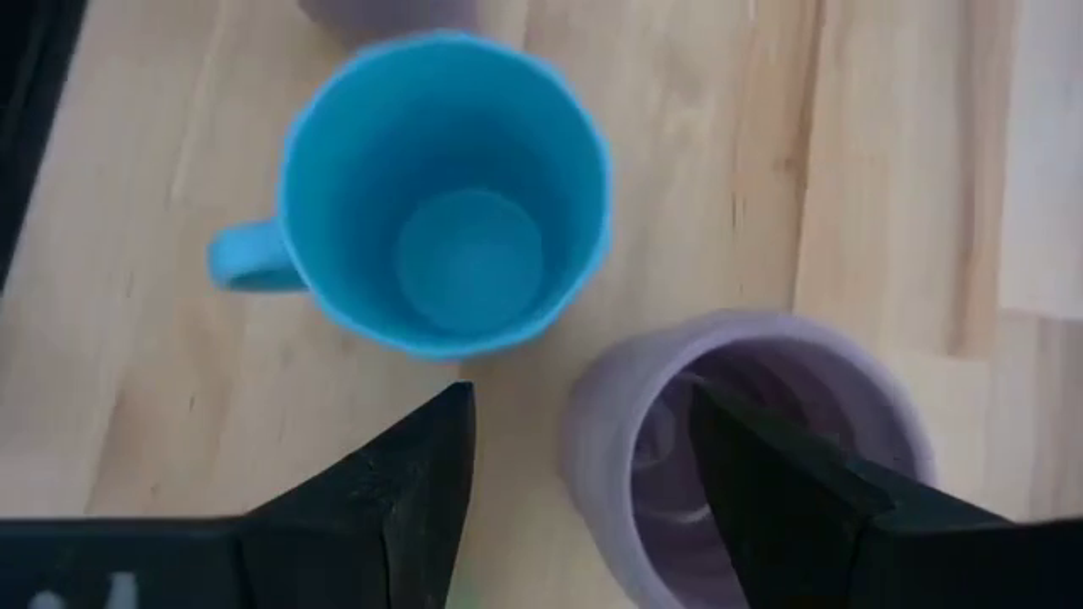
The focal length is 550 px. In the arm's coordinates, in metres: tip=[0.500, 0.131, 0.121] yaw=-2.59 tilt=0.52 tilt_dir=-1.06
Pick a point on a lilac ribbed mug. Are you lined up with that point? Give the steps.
Lilac ribbed mug: at (769, 356)
Spot straight below the gripper: (556, 399)
Gap right in the image ≈ 0.055 m
Gap up in the image ≈ 0.011 m
Image right, in the arm's axes = (cos(yaw), sin(yaw)) = (cos(-2.59), sin(-2.59)) = (-0.852, -0.524)
Image up, in the arm's axes = (-sin(yaw), cos(yaw)) = (0.524, -0.852)
Move = gap right · image right + gap up · image up = 0.055 · (-0.852, -0.524) + 0.011 · (0.524, -0.852) = (-0.041, -0.038) m
New position = tip + move = (0.500, 0.131) + (-0.041, -0.038) = (0.459, 0.093) m
Distance to move = √((-0.041)² + (-0.038)²) = 0.056 m
Lined up (within 0.02 m)? 0.056 ≥ 0.02, so no
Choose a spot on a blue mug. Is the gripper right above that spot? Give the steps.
Blue mug: at (437, 230)
Spot straight below the gripper: (556, 399)
Gap right in the image ≈ -0.051 m
Gap up in the image ≈ 0.071 m
Image right, in the arm's axes = (cos(yaw), sin(yaw)) = (cos(-2.59), sin(-2.59)) = (-0.852, -0.524)
Image up, in the arm's axes = (-sin(yaw), cos(yaw)) = (0.524, -0.852)
Move = gap right · image right + gap up · image up = -0.051 · (-0.852, -0.524) + 0.071 · (0.524, -0.852) = (0.081, -0.034) m
New position = tip + move = (0.500, 0.131) + (0.081, -0.034) = (0.581, 0.097) m
Distance to move = √(0.081² + (-0.034)²) = 0.088 m
Lined up (within 0.02 m)? 0.088 ≥ 0.02, so no
